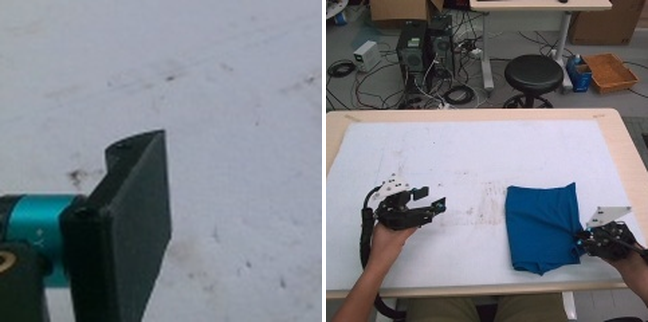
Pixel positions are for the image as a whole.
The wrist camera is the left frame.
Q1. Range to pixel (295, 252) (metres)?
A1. 0.18 metres

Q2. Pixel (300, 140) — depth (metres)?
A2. 0.23 metres

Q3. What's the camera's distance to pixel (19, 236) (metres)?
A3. 0.09 metres

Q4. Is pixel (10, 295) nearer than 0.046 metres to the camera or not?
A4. Nope

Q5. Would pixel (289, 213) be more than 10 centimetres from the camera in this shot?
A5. Yep

